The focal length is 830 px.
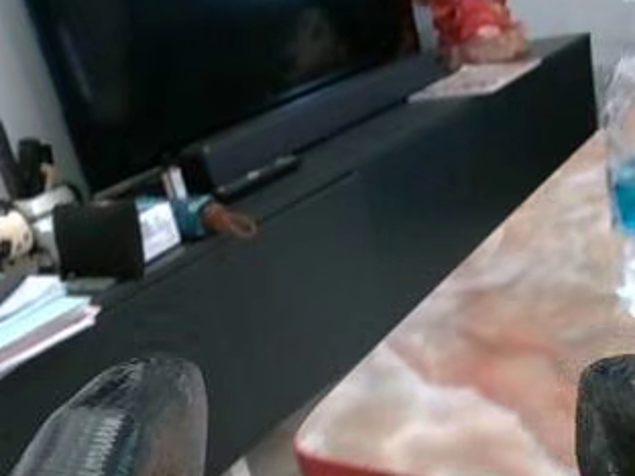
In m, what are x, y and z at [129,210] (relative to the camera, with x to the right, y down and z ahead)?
(-0.243, -0.035, 1.092)

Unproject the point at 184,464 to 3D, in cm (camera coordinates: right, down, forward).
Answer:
(-1.4, 2.5, 8.9)

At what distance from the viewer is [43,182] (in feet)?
4.599

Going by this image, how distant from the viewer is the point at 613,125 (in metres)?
0.338

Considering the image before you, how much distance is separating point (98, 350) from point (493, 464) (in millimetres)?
817

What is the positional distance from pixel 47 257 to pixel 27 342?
372 millimetres

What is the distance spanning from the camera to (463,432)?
0.310 meters

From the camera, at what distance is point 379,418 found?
0.335m

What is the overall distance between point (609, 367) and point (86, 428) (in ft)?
0.191

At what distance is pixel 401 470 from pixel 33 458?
24.2 centimetres

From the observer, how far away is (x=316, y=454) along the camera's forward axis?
325 mm

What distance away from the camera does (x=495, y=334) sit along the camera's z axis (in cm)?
38.2

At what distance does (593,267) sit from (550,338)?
0.259 ft

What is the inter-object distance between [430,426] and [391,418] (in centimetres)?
1.9

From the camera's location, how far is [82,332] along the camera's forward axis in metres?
1.011

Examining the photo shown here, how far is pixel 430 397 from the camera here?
1.119ft

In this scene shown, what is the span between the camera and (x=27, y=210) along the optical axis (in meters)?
1.344

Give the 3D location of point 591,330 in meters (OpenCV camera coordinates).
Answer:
(0.123, 0.041, 0.365)
